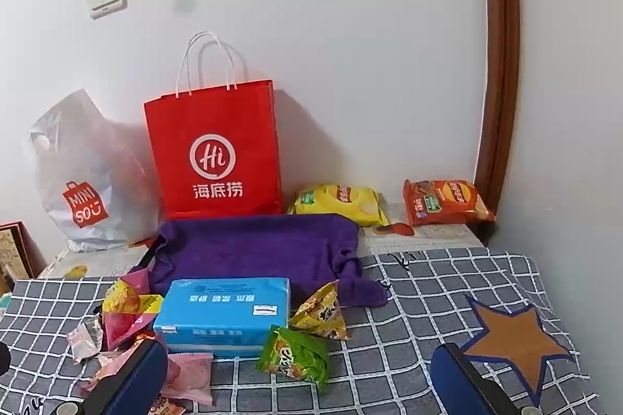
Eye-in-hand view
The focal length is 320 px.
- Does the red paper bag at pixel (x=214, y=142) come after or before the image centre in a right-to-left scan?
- after
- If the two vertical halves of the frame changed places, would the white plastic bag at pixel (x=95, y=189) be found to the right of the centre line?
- yes
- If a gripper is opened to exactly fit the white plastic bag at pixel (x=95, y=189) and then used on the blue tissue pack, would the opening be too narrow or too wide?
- too wide
